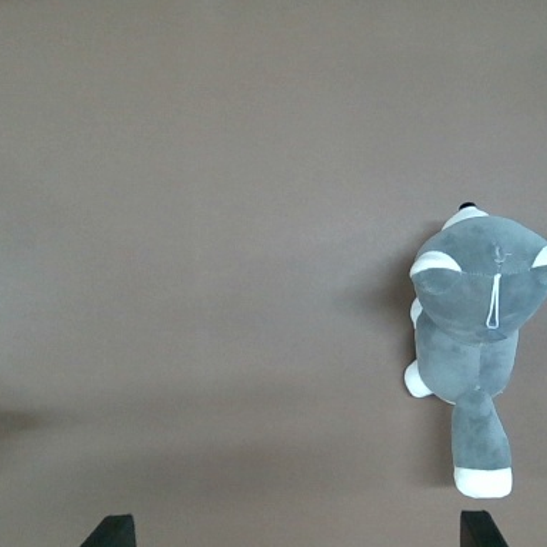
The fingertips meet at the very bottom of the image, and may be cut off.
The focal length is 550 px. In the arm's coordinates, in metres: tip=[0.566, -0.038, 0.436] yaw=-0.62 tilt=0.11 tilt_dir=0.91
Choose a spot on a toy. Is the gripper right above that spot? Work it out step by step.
Toy: pixel (485, 272)
Spot straight below the gripper: (320, 375)
Error right in the image ≈ 0.137 m
Error up in the image ≈ 0.097 m
Image right, in the arm's axes = (cos(yaw), sin(yaw)) = (cos(-0.62), sin(-0.62)) = (0.814, -0.581)
Image up, in the arm's axes = (-sin(yaw), cos(yaw)) = (0.581, 0.814)
Move = error right × image right + error up × image up = 0.137 × (0.814, -0.581) + 0.097 × (0.581, 0.814) = (0.168, -0.001) m
New position = tip + move = (0.566, -0.038) + (0.168, -0.001) = (0.734, -0.039) m
Length of the move = √(0.168² + (-0.001)²) = 0.168 m
Lined up (within 0.02 m)? 0.168 ≥ 0.02, so no
